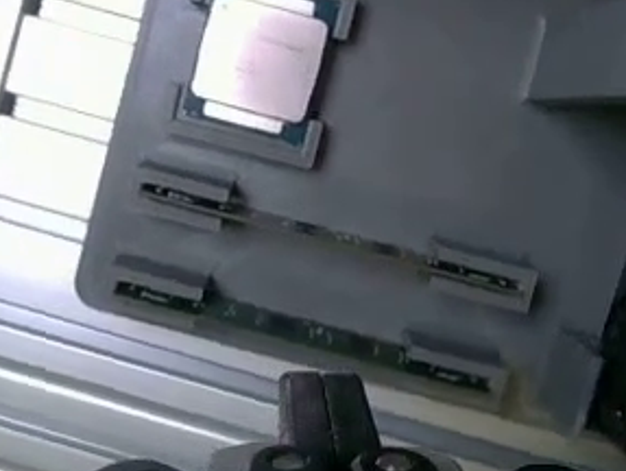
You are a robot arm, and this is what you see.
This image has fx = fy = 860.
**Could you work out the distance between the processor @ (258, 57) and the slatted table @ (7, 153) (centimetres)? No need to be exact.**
I'd say 11 centimetres.

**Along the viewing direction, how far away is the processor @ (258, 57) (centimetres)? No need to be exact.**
Looks like 30 centimetres.

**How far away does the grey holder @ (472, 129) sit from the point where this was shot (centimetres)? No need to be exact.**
32 centimetres, roughly.

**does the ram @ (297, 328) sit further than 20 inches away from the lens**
nope

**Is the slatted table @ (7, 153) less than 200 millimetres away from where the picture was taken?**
nope

